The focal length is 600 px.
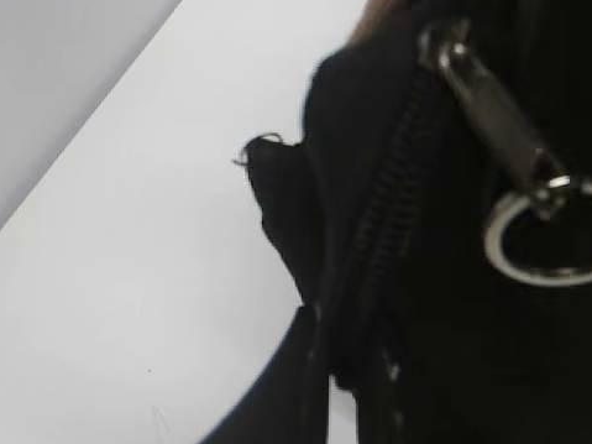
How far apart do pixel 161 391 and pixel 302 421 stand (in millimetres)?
230

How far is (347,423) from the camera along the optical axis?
0.26m

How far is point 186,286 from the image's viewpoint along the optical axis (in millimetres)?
323

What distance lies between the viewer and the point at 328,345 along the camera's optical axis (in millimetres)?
100

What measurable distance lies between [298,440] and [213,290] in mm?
243

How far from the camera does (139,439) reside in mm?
289

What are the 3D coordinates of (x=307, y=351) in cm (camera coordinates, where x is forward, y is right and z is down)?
(9.7, 0.2, 2.0)

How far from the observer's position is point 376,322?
0.10 meters

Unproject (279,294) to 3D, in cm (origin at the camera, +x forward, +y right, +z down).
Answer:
(29.9, -0.8, 3.6)

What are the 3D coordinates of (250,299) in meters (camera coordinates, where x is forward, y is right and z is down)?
(0.303, -0.022, 0.038)

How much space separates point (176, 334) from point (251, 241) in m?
0.06

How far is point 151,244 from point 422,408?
28.3cm

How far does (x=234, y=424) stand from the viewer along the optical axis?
0.08 m

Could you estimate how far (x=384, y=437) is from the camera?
0.08 m

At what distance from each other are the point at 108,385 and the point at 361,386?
240 millimetres

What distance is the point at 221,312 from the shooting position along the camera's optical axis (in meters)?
0.31

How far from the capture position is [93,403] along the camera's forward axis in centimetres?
30.9

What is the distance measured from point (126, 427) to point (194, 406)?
0.04 m
